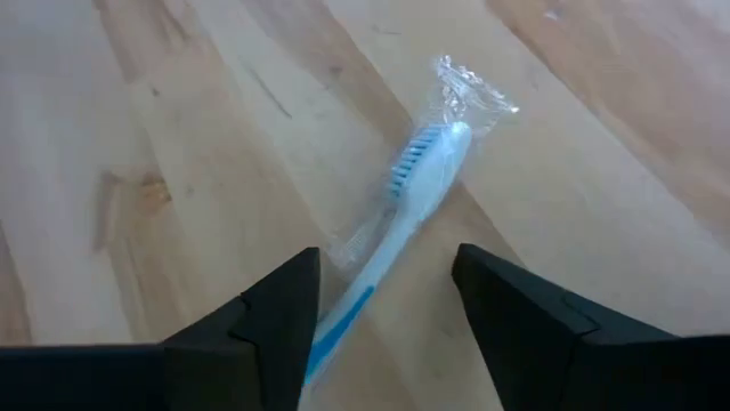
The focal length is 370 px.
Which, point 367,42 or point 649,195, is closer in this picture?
point 649,195

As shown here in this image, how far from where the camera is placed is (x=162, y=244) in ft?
0.329

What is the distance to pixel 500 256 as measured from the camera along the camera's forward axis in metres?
0.081

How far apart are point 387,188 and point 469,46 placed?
0.139ft

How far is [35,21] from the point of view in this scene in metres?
0.130

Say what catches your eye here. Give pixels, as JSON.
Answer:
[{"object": "wrapped toothbrush", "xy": [398, 217]}]

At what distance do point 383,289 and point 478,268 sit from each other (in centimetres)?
2.3

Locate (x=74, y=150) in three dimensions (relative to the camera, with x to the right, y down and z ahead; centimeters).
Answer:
(-9.0, -1.6, 11.4)

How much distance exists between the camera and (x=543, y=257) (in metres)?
0.080

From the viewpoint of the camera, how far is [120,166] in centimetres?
10.9

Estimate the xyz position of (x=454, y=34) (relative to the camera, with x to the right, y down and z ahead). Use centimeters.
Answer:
(2.4, -4.3, 9.5)

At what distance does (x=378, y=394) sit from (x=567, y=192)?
0.199ft

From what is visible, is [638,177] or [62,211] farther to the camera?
[62,211]

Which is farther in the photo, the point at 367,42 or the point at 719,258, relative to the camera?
the point at 367,42

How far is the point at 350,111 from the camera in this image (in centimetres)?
9.6

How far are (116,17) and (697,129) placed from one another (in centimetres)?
16.6

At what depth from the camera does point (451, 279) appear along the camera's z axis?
0.082 metres

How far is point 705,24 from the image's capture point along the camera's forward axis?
83mm
